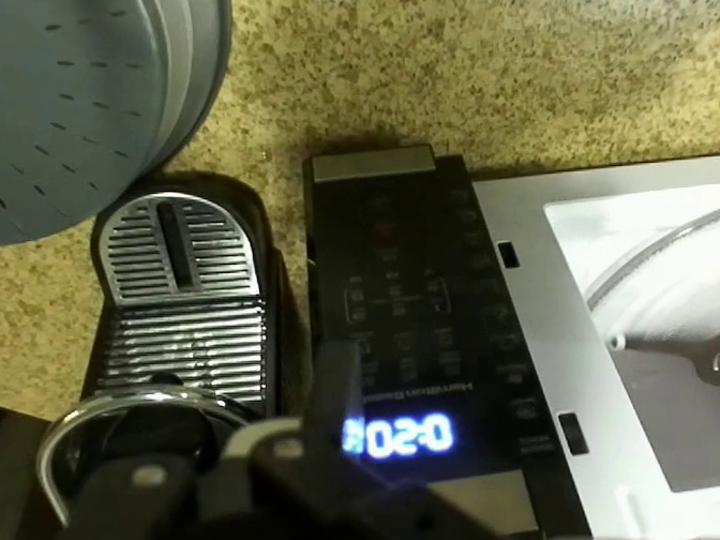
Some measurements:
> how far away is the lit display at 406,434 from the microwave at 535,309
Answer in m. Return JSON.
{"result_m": 0.128}
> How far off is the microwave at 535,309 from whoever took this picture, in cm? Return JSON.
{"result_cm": 40.6}
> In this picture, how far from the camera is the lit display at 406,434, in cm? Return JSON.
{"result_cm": 31.2}
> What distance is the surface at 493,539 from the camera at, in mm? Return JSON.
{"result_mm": 87}
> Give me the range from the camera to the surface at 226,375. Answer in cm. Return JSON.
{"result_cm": 45.5}
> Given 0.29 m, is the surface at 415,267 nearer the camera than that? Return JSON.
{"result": false}
